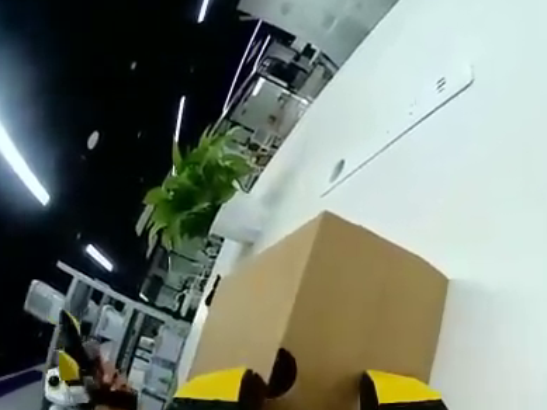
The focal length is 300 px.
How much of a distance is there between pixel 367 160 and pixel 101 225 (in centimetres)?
393.6

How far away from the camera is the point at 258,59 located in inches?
190.22

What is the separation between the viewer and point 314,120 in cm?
86.0

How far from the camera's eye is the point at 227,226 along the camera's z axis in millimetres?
791

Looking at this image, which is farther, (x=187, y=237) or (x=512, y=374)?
(x=187, y=237)

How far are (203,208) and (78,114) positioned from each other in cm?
248.7

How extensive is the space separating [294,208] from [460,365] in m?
0.473

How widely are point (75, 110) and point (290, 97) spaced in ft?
11.715

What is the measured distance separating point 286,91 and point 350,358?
5.214 metres

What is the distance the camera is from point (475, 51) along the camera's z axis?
215 millimetres

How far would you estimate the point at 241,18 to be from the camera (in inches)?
175.99

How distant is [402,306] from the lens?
0.132 m

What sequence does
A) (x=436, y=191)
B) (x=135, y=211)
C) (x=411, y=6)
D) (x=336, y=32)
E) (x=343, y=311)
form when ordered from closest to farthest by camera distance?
(x=343, y=311) → (x=436, y=191) → (x=411, y=6) → (x=336, y=32) → (x=135, y=211)

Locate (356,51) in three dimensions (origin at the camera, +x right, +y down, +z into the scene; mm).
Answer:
(239, -473, 783)

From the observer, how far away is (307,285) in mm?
120

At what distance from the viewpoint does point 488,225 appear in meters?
0.140

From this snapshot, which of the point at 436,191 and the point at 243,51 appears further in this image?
the point at 243,51

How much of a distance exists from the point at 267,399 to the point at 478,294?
12.2 centimetres

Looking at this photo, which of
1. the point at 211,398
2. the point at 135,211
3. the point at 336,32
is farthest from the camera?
the point at 135,211

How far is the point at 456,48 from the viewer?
0.252 m

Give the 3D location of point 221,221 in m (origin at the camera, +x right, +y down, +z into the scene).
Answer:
(-0.138, 0.041, 0.777)

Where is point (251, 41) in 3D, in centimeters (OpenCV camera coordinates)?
(-43.8, -292.4, 466.7)
